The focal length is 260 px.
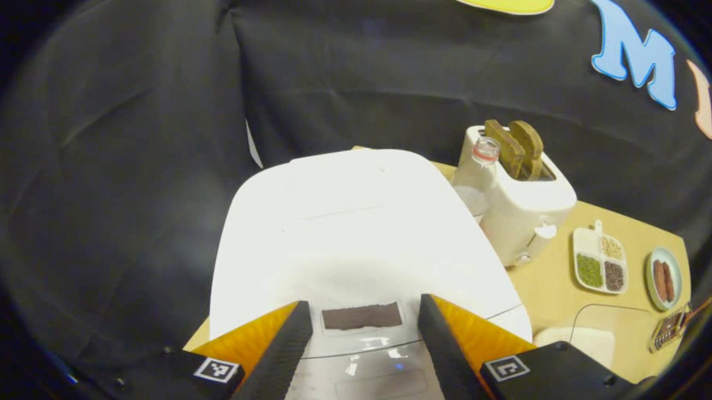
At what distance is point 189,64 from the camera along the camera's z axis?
0.366 meters

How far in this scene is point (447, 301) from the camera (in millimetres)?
140

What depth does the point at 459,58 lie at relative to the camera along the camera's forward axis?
35.0cm

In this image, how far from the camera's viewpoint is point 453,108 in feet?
1.394

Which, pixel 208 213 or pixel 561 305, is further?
pixel 208 213

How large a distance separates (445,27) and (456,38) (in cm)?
2.8

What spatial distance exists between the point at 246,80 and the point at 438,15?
411 mm

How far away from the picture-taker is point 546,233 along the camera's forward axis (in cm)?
26.8

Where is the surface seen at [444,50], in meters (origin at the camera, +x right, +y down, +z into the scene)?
(0.153, -0.299, 0.348)

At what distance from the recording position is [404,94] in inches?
17.32

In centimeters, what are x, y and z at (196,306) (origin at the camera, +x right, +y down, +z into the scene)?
(-47.1, 35.7, 57.0)

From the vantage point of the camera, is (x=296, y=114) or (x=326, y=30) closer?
(x=326, y=30)

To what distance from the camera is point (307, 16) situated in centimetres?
32.1

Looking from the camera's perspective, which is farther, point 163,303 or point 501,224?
point 163,303

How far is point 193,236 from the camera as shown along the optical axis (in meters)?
0.530

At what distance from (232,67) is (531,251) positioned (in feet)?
2.228

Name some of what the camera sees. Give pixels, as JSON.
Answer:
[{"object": "rice cooker", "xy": [352, 243]}]

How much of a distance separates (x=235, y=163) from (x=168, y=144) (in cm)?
20.0
